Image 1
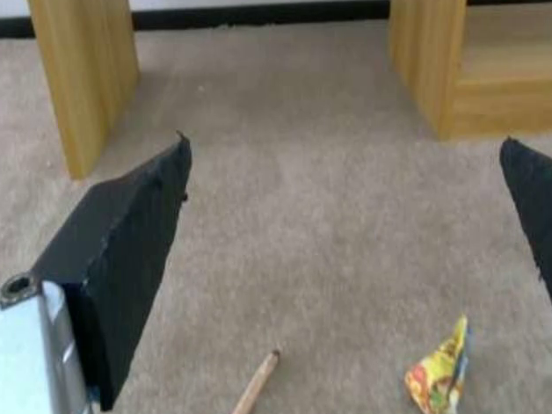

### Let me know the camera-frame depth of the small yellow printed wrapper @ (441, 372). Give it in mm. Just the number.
455

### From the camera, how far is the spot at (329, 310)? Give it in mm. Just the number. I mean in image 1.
544

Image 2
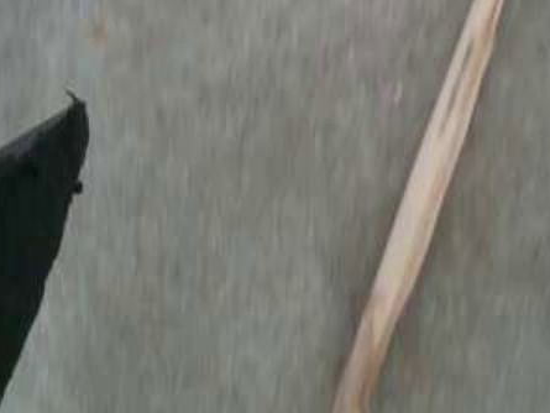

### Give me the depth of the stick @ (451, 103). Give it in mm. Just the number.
264

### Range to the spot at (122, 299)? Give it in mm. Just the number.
303

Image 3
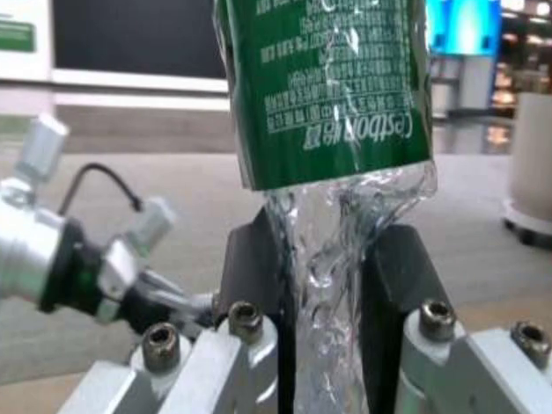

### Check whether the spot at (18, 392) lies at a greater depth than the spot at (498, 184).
no

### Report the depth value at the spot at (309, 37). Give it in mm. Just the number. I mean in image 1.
1199

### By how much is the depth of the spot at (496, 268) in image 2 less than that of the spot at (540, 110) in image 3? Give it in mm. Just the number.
1498

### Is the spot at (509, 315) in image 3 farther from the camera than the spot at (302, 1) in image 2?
yes

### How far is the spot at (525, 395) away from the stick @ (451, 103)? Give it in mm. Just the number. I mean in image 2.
97

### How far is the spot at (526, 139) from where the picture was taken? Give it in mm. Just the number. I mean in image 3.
1832

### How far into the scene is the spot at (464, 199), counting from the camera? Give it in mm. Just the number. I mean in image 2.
269

